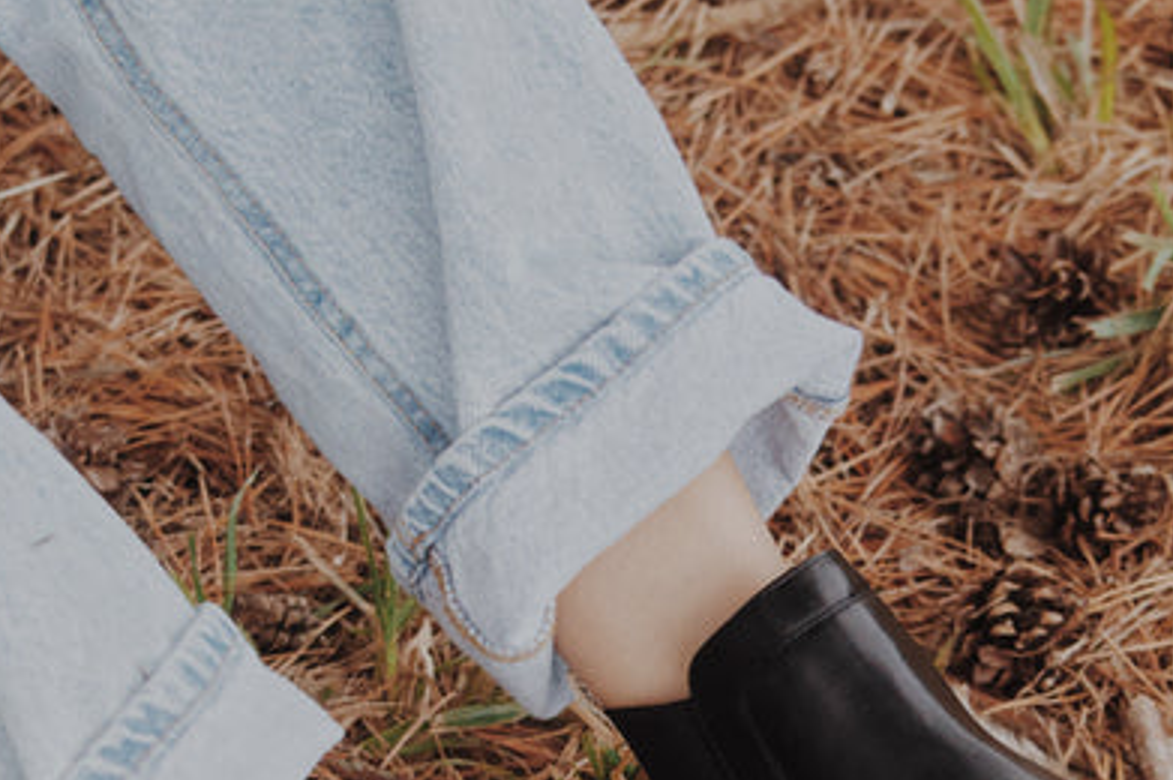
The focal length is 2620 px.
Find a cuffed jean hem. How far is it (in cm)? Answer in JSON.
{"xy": [613, 451], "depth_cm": 75.2}
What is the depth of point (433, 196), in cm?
74.6
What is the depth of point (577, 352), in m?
0.748
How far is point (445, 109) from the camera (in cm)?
74.3
